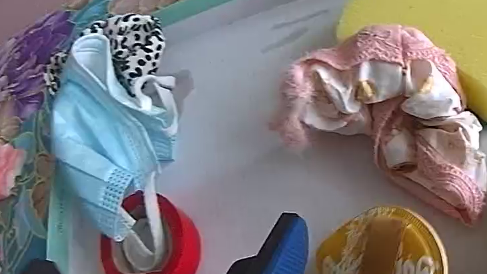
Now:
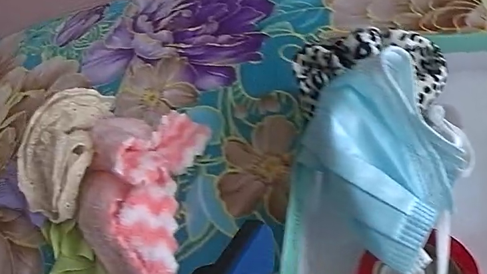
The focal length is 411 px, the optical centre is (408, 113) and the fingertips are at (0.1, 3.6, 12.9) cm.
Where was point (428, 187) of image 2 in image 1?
[139, 152]
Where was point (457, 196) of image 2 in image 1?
[180, 155]
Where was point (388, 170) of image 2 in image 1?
[94, 145]
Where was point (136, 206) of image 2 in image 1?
out of view
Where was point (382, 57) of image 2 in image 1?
[77, 47]
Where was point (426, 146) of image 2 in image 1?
[127, 116]
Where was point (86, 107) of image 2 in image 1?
out of view
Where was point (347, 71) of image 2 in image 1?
[65, 68]
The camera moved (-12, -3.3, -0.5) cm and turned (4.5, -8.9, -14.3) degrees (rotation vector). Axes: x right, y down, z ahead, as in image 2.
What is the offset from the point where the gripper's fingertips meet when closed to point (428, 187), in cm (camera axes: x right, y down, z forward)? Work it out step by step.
Match in image 1: (139, 152)
Lens distortion: too large to triangulate
Depth ≈ 19.5 cm
Right of the camera = (x - centre x) · depth / focal length = (428 - 408) · 19.5 / 411 = 0.9 cm
Down from the camera = (y - centre y) · depth / focal length = (187 - 113) · 19.5 / 411 = 3.5 cm
From the fingertips = (right, down, depth) - fingertips = (0.9, 3.5, 19.5) - (0.1, 3.6, 12.9) = (0.8, -0.1, 6.6) cm
Between the fingers? no
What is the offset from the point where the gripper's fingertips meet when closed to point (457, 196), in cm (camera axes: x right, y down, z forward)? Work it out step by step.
Match in image 1: (180, 155)
Lens distortion: too large to triangulate
Depth ≈ 21.7 cm
Right of the camera = (x - centre x) · depth / focal length = (457 - 408) · 21.7 / 411 = 2.6 cm
Down from the camera = (y - centre y) · depth / focal length = (196 - 113) · 21.7 / 411 = 4.4 cm
From the fingertips = (right, down, depth) - fingertips = (2.6, 4.4, 21.7) - (0.1, 3.6, 12.9) = (2.5, 0.8, 8.8) cm
Between the fingers? no
